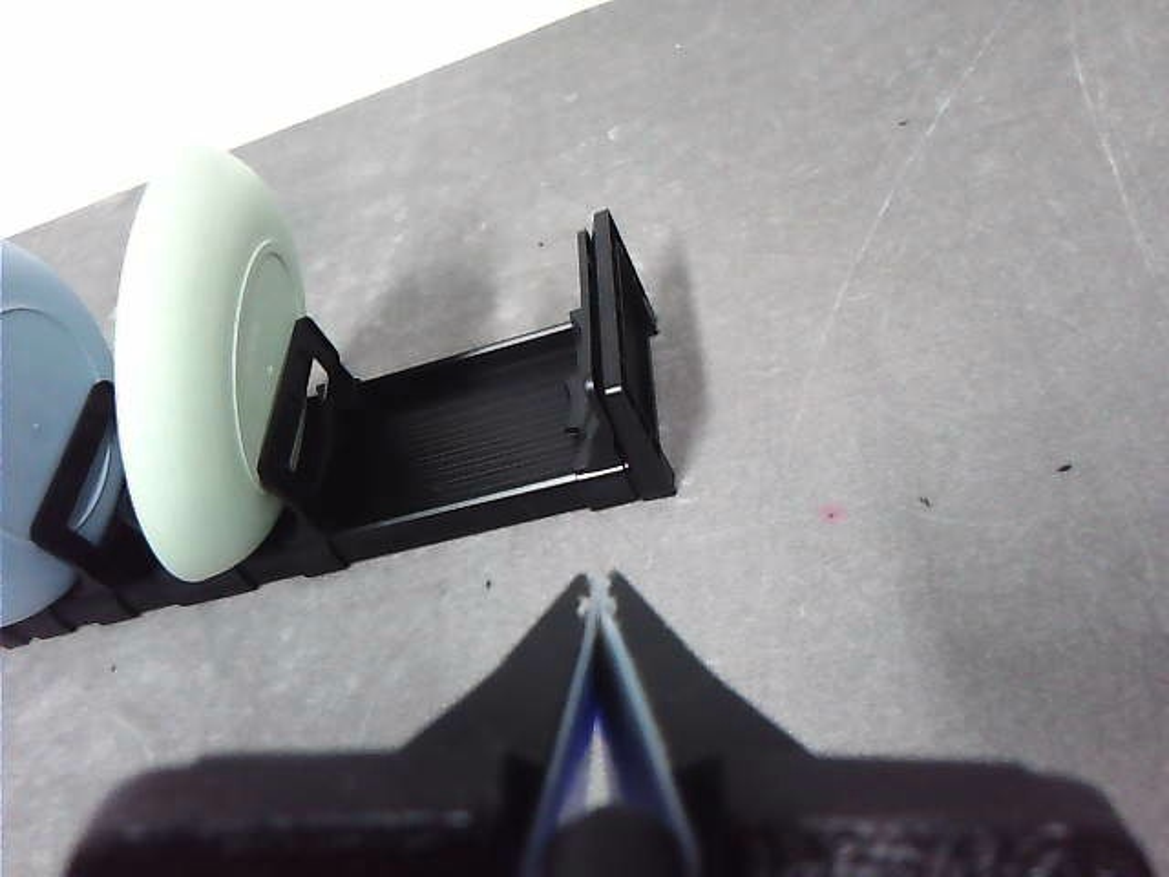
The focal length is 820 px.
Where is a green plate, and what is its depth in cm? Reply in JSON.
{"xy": [210, 357], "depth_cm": 31.7}
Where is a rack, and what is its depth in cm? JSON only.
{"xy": [612, 357], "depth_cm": 33.8}
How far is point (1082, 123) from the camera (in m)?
0.428
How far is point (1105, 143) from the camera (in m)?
0.414
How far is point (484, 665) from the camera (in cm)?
36.3
